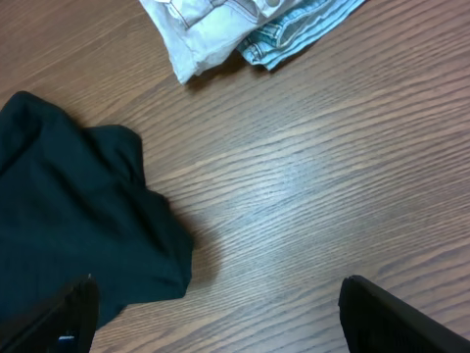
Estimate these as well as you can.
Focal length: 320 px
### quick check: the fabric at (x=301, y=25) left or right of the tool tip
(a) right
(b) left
(a) right

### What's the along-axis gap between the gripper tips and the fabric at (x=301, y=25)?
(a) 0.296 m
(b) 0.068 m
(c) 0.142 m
(a) 0.296 m

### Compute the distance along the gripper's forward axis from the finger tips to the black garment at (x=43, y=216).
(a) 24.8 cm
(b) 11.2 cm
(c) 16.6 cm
(a) 24.8 cm

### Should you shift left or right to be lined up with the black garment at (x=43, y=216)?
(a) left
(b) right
(a) left

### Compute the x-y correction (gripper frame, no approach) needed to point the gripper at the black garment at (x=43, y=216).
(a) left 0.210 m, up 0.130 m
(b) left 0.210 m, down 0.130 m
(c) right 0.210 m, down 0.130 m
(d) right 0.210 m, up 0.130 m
(b) left 0.210 m, down 0.130 m

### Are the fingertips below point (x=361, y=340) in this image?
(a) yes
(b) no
(b) no

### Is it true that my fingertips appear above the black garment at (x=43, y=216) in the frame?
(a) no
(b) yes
(a) no

